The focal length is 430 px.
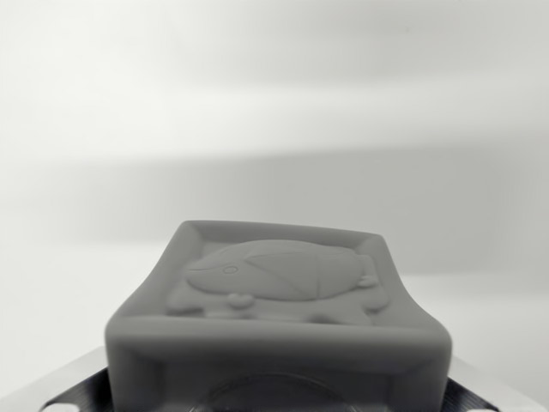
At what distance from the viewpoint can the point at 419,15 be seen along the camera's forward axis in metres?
0.175

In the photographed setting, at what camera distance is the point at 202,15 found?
0.177 metres

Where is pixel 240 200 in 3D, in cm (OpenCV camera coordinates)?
(-1.9, -0.3, 19.9)

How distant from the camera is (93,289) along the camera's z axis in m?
0.213

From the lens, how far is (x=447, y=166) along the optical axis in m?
0.192

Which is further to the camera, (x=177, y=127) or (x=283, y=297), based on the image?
(x=177, y=127)

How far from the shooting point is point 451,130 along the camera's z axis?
188mm

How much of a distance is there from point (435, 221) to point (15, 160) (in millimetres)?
191

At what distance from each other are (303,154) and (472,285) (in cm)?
10.3

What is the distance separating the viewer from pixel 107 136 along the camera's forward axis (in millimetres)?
192

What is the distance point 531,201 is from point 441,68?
0.073 meters

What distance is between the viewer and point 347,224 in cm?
20.1

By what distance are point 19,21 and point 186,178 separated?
0.092 m

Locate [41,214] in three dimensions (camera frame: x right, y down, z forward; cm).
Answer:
(-11.1, 0.3, 20.3)

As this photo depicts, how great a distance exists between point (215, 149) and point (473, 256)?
12.9 cm

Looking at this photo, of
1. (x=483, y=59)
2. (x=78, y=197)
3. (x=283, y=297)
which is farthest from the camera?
(x=78, y=197)

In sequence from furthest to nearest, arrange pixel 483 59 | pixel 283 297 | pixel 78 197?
pixel 78 197
pixel 483 59
pixel 283 297

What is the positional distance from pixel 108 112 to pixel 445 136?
0.480 feet

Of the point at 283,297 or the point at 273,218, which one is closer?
the point at 283,297

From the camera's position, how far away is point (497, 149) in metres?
0.190

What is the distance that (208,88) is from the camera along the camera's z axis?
0.608 ft

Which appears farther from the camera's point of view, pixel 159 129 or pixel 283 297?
pixel 159 129

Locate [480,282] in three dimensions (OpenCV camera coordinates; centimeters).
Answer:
(9.5, 3.6, 20.8)
